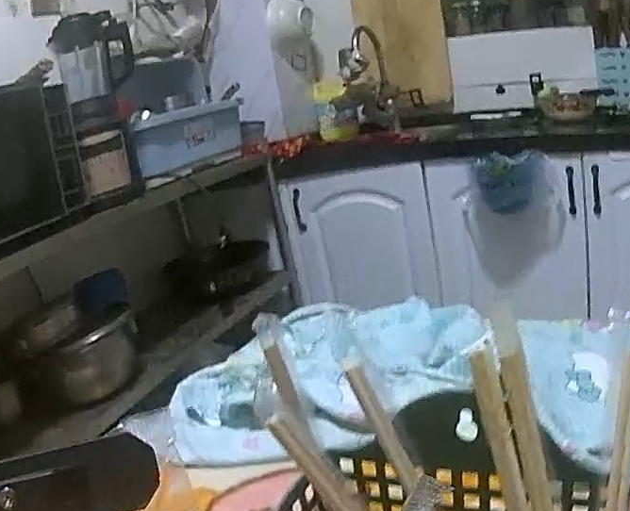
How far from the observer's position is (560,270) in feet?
4.64

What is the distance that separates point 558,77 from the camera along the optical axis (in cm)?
175.7

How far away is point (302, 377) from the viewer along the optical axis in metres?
0.59

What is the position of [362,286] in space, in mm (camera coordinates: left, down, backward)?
(-137, 89, -1676)

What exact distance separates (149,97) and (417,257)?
0.85 metres

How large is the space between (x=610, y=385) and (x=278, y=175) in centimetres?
130.9

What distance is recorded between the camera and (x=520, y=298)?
1492mm

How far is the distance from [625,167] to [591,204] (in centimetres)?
13.1

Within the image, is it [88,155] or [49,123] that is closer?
[49,123]

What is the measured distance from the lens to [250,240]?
1751mm

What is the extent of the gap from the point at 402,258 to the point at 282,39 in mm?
895

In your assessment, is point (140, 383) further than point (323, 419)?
Yes

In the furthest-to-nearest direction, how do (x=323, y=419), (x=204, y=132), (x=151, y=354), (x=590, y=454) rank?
(x=204, y=132)
(x=151, y=354)
(x=323, y=419)
(x=590, y=454)

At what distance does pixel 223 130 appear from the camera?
1.57 metres

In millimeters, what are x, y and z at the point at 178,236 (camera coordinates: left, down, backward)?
(437, -74, -1836)

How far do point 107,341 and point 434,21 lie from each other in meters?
1.48

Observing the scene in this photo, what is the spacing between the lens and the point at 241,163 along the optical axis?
1.51m

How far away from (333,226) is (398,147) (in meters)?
0.30

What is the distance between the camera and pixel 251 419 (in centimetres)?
58.9

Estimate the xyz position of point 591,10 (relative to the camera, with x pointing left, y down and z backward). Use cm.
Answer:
(-87.0, -88.2, -168.3)

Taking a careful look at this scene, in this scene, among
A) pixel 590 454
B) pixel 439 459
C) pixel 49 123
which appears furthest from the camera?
pixel 49 123

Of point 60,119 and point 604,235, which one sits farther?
point 604,235

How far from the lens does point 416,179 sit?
151.3 centimetres
